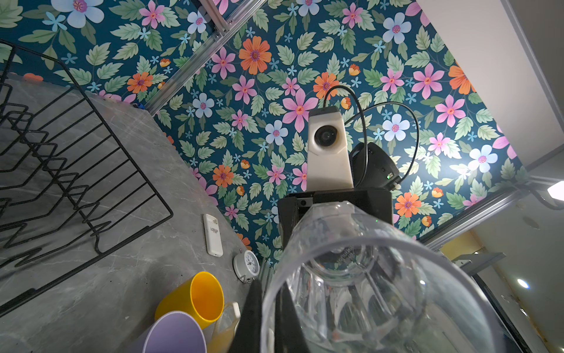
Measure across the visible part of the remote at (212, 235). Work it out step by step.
True span ≈ 13.1 cm
Opposite edges: (209, 214), (216, 256)
Span in the image = √((216 − 209)² + (256 − 214)²) = 43 px
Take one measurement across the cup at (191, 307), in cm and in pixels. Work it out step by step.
True span ≈ 8.0 cm
Opposite edges: (177, 287), (206, 327)
Span in the image = √((206 − 177)² + (327 − 287)²) = 49 px
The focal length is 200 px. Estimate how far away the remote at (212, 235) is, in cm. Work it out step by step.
Distance = focal length × true span / span in the image = 200 × 13.1 / 43 = 60.9 cm
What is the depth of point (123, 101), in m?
0.673
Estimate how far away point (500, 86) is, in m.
0.636
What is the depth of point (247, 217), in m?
0.823
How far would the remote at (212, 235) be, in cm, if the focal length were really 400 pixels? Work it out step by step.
Distance = focal length × true span / span in the image = 400 × 13.1 / 43 = 121.9 cm
